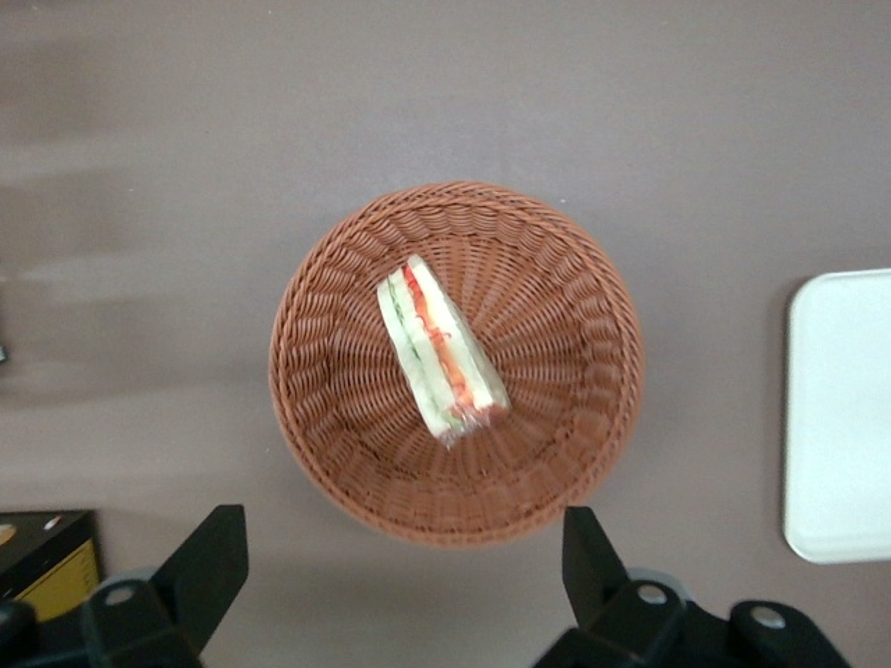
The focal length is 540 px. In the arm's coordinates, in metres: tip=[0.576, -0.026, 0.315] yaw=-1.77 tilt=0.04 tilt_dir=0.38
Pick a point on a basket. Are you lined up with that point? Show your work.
Basket: at (536, 288)
Where the gripper would land: (436, 381)
Gap right in the image ≈ 0.081 m
Gap up in the image ≈ 0.056 m
Image right, in the arm's axes = (cos(yaw), sin(yaw)) = (cos(-1.77), sin(-1.77)) = (-0.198, -0.980)
Image up, in the arm's axes = (-sin(yaw), cos(yaw)) = (0.980, -0.198)
Move = gap right * image right + gap up * image up = 0.081 * (-0.198, -0.980) + 0.056 * (0.980, -0.198) = (0.039, -0.090) m
Goal = tip + move = (0.576, -0.026) + (0.039, -0.090) = (0.615, -0.116) m
Length of the move = sqrt(0.039^2 + (-0.090)^2) = 0.098 m
Lined up (within 0.02 m)? 0.098 >= 0.02, so no
